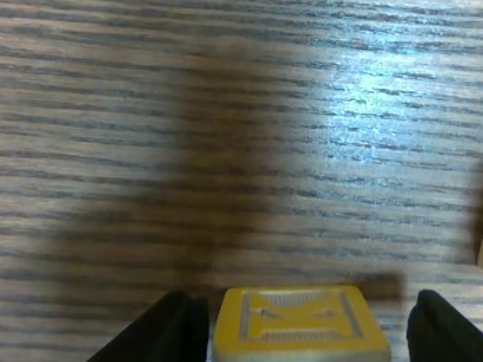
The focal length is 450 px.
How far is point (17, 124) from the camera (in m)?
0.098
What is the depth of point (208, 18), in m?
0.099
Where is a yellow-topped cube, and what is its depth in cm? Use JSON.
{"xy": [300, 322], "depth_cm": 8.6}
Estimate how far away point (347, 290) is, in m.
0.102
